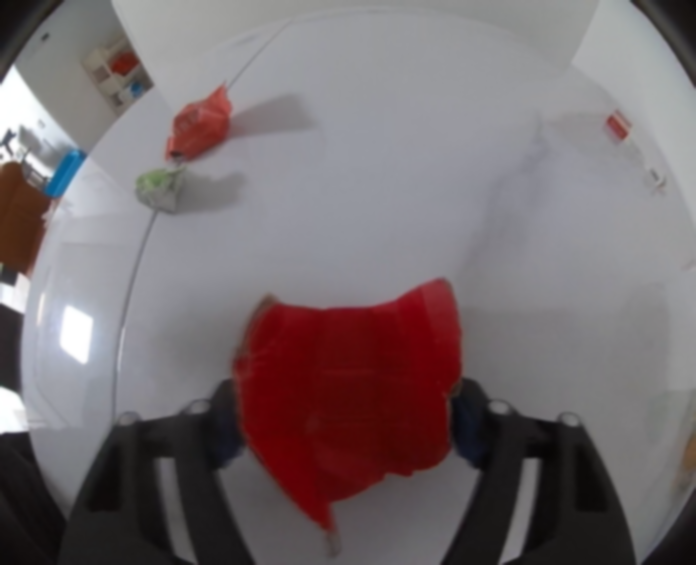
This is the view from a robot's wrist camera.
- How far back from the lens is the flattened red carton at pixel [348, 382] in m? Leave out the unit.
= 0.082
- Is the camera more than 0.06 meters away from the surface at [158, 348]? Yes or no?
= Yes
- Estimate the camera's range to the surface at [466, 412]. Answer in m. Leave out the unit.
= 0.075
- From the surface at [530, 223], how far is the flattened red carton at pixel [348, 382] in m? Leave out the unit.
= 0.152
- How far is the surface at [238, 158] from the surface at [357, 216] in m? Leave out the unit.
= 0.097
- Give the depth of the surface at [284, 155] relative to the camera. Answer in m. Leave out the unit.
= 0.159
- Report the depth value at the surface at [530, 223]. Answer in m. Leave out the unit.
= 0.142
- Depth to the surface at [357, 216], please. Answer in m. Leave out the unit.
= 0.145
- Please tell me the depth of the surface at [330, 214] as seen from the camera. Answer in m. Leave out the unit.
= 0.145
